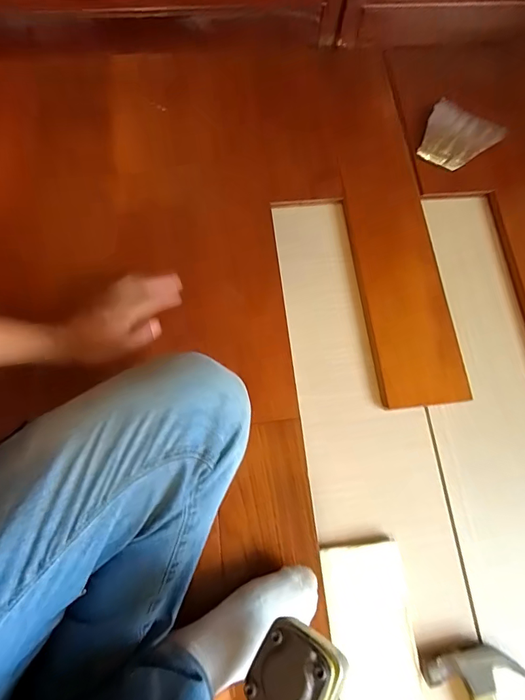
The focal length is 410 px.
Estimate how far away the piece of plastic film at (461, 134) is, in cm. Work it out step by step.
Edges: (433, 106), (502, 140)
Real span ~ 12.9 cm
Apparent span = sqrt((502 - 433)**2 + (140 - 106)**2) = 77 px
Depth = focal length * real span / apparent span = 410 * 12.9 / 77 = 68.7 cm
